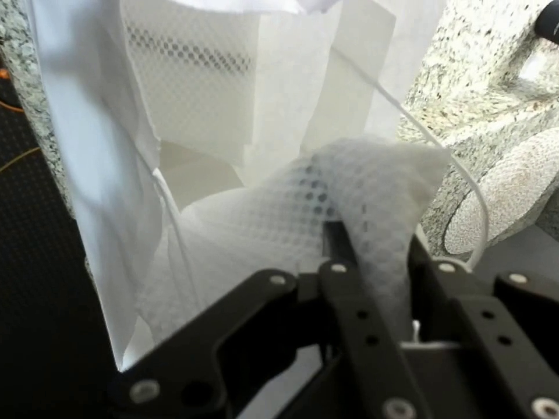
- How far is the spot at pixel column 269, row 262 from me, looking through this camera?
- About 17.1 centimeters
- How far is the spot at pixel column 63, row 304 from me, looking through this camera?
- About 152.0 centimeters
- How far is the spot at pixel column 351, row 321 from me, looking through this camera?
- About 9.4 centimeters
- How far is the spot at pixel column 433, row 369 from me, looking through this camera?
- About 8.8 centimeters
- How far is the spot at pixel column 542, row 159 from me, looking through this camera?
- About 95.7 centimeters
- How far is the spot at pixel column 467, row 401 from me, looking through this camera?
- About 7.9 centimeters
